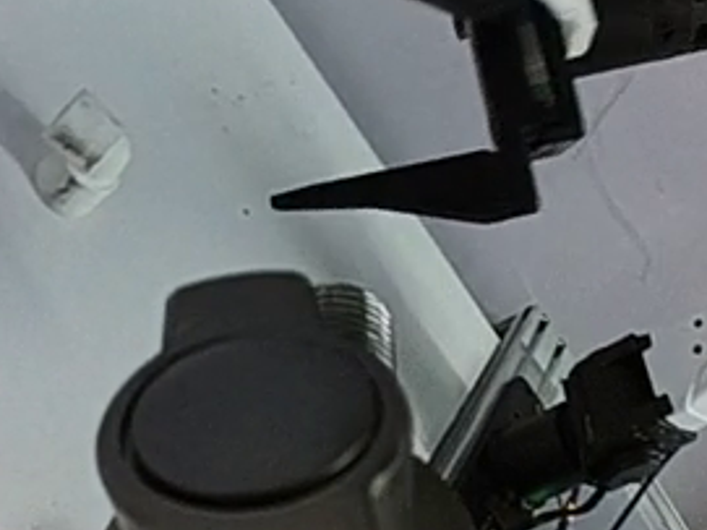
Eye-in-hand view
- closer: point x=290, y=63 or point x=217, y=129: point x=217, y=129
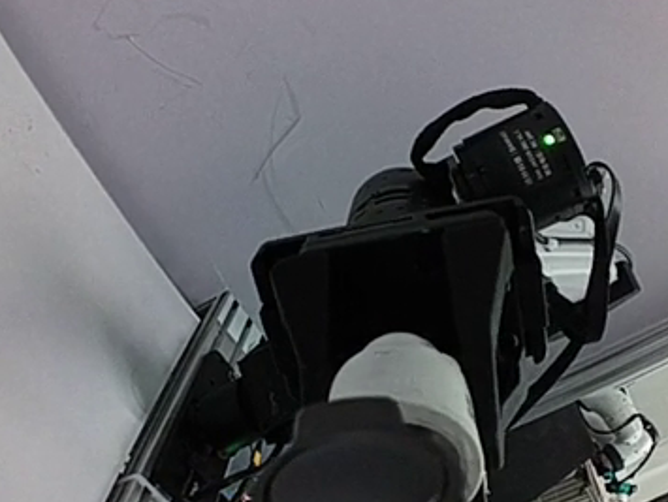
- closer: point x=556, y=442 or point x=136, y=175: point x=136, y=175
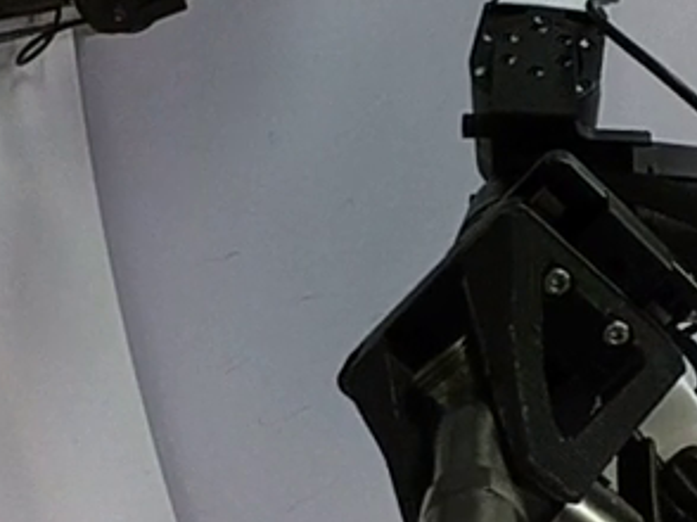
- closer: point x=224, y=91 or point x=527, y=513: point x=527, y=513
